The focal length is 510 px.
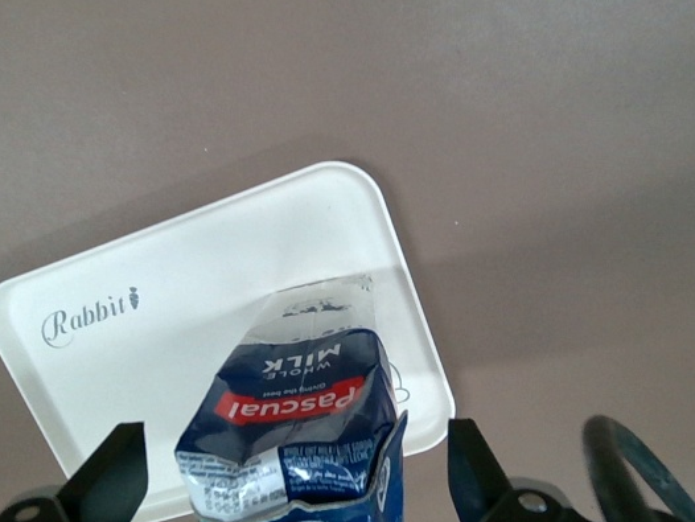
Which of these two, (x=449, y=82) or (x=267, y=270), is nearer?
(x=449, y=82)

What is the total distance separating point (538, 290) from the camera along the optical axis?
35.0 centimetres

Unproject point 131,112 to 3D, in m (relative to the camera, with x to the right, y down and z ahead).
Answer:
(-0.142, -0.098, 0.328)

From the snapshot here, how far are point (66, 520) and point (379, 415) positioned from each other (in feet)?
0.324

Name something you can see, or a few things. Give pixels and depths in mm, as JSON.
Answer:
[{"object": "tray", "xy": [169, 307], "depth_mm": 357}, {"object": "milk", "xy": [303, 431], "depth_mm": 166}]

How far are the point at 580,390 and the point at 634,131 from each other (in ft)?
0.590

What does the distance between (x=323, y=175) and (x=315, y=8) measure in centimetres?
10.2

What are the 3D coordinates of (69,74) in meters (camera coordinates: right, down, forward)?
(-0.182, -0.122, 0.323)

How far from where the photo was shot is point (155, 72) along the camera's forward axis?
1.051ft

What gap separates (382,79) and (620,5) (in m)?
0.145

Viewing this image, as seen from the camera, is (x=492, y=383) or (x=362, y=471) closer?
(x=362, y=471)

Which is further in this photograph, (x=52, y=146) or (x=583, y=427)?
(x=583, y=427)

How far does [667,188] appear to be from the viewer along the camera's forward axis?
32.7cm

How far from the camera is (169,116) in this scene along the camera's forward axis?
1.074 feet

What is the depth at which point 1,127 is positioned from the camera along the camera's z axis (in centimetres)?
33.4

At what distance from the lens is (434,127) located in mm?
323

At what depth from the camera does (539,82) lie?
31.3 cm

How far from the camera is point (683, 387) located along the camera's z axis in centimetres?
36.4
